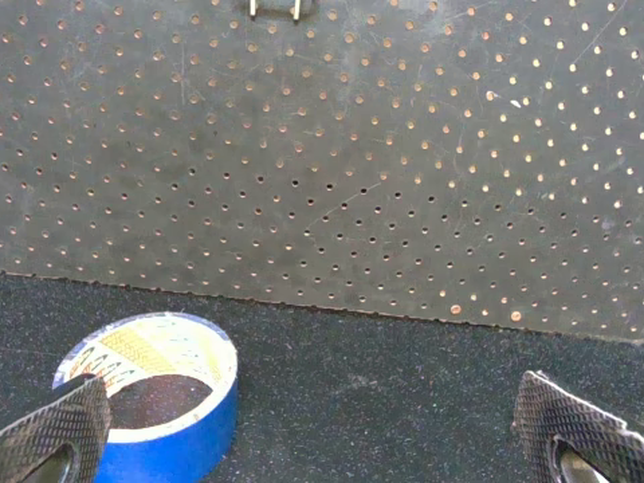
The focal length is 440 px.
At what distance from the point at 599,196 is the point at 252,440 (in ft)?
1.007

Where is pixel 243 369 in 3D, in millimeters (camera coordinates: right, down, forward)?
(-54, 88, 301)

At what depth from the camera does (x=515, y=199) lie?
34.1 cm

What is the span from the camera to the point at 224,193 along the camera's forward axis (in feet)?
1.111

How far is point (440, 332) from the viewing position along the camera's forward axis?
0.364m

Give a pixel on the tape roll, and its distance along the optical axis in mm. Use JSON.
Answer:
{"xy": [149, 389], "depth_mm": 273}

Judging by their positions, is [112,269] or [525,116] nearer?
[525,116]

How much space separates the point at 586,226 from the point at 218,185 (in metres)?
0.291

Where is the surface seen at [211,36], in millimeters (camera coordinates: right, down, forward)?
(-76, -140, 300)

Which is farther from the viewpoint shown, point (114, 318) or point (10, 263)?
point (10, 263)

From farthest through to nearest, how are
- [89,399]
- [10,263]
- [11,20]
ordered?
[10,263], [11,20], [89,399]

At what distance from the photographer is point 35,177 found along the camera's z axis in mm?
333

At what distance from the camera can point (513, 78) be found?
0.310 m

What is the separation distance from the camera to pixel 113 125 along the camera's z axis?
32.0 cm

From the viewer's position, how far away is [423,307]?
374mm

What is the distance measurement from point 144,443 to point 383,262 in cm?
22.4

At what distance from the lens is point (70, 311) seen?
0.330 m

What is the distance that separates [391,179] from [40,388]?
274 mm
